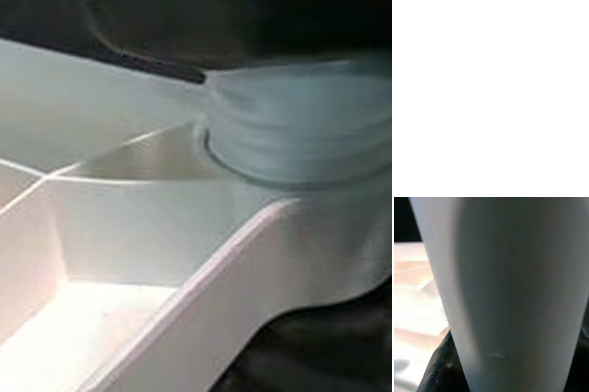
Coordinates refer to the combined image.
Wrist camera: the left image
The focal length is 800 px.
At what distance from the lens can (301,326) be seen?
0.624 ft

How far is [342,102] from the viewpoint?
158 millimetres

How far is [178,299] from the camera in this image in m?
0.144

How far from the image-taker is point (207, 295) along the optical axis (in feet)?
0.496

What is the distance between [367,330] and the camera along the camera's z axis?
0.188 meters

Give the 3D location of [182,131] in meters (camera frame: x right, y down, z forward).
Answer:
(-0.003, -0.015, 0.191)

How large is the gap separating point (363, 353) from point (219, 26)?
87 millimetres

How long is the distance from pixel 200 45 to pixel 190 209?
0.157 feet

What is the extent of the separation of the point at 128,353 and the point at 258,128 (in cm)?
5.8

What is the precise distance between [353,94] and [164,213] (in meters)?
0.050

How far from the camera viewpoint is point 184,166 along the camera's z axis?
0.190 meters

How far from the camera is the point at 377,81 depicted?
15.7cm

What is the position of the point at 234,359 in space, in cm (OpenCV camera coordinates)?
(0.9, 3.8, 18.3)

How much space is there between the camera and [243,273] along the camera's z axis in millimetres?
163

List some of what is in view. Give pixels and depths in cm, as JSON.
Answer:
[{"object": "corner socket", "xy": [358, 233], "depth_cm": 17.8}]
